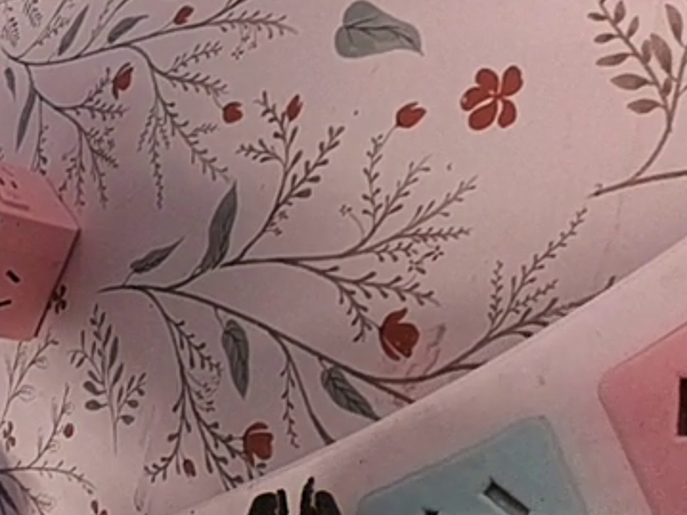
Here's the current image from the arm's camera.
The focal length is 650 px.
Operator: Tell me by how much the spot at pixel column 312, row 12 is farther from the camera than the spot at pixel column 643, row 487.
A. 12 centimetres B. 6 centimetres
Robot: A
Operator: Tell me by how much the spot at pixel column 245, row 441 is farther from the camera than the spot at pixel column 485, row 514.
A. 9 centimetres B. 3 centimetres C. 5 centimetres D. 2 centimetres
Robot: A
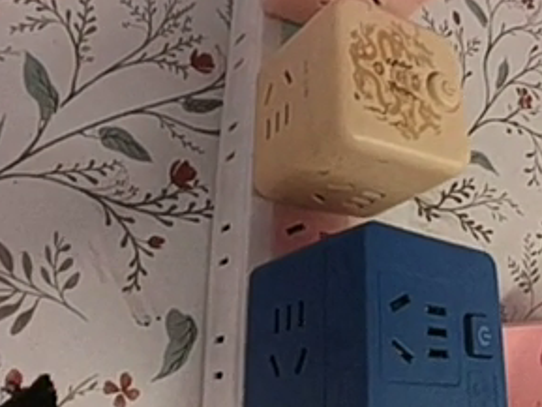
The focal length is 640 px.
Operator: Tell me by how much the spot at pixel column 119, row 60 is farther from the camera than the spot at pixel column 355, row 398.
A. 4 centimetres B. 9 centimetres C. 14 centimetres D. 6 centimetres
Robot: B
